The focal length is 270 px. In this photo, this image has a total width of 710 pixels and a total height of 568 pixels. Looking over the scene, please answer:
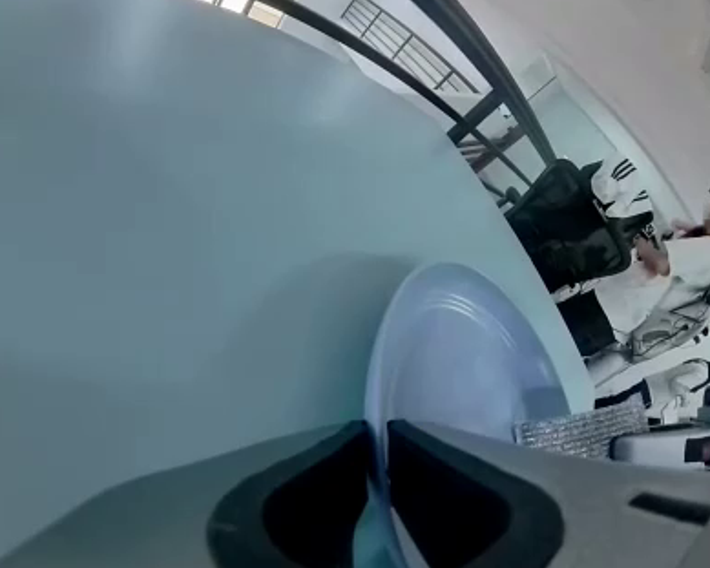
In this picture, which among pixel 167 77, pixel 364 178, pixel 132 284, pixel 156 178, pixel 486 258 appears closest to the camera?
pixel 132 284

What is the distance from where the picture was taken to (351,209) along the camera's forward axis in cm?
23.6

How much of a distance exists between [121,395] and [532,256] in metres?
1.364

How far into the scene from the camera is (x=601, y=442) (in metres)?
0.158

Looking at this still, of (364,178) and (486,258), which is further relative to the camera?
(486,258)

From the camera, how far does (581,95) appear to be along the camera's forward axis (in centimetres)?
307.7

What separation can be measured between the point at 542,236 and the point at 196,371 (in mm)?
1302

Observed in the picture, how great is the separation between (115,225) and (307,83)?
32.4 centimetres

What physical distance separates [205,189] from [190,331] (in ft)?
0.300

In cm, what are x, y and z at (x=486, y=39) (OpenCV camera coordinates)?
(36.7, -70.9, 59.0)

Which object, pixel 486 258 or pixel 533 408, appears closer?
pixel 533 408

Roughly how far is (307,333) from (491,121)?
3.855 meters

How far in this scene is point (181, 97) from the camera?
7.01 inches

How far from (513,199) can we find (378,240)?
1333 millimetres

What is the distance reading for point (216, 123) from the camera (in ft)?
0.617

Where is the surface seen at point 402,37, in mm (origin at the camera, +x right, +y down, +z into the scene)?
(812, -4561, 4061)

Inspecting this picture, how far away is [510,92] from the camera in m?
0.787

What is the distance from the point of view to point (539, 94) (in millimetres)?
3821

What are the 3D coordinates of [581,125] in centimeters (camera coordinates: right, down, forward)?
(376.0, -270.8, 342.8)

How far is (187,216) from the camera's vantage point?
141 millimetres

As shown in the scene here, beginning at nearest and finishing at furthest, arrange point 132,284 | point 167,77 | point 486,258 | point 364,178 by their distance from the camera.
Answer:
1. point 132,284
2. point 167,77
3. point 364,178
4. point 486,258

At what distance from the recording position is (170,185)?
14.2 centimetres

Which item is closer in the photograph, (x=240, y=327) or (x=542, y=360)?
(x=240, y=327)
